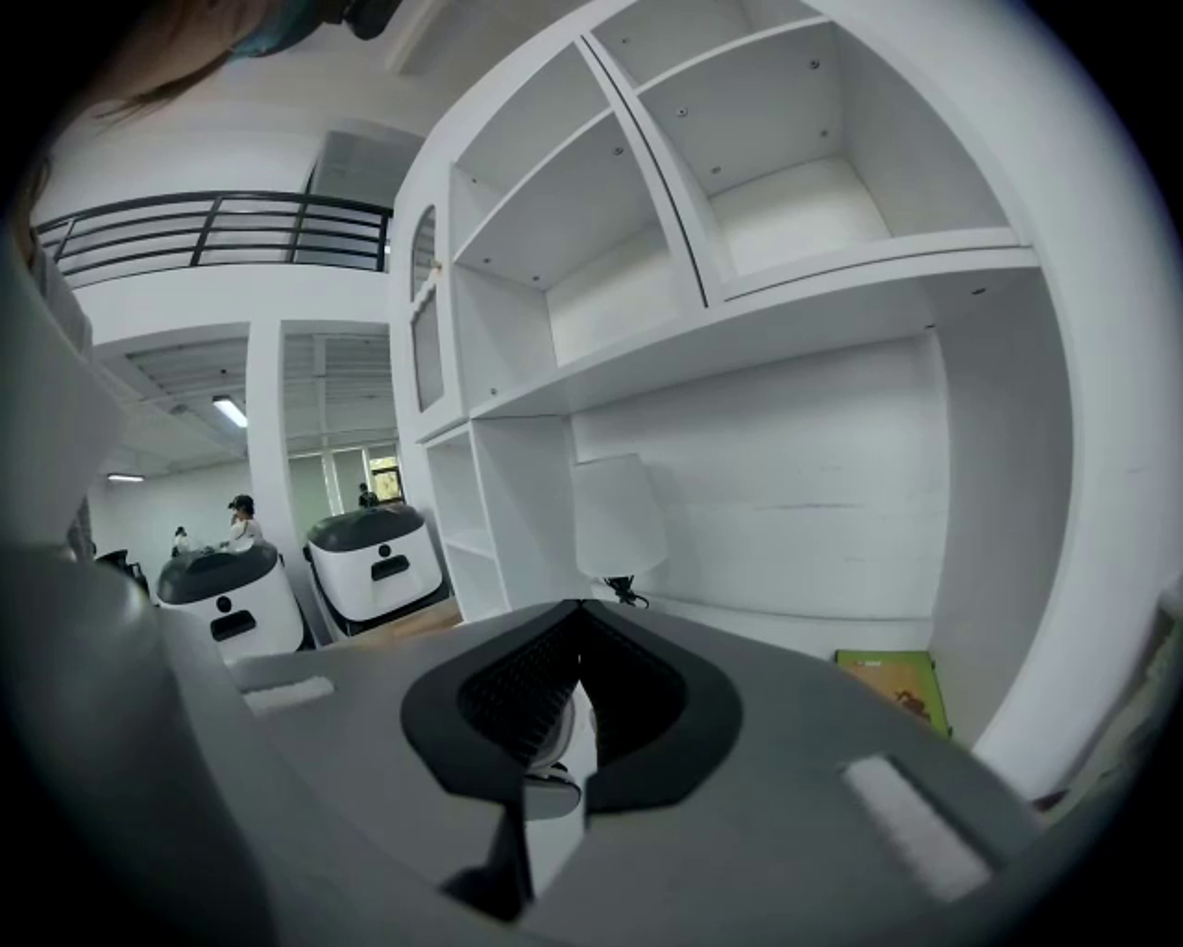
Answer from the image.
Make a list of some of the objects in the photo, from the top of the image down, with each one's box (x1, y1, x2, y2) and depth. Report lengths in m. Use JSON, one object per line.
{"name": "white table lamp", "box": [573, 455, 667, 603], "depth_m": 0.399}
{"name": "white and black machine", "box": [305, 505, 449, 636], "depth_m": 0.908}

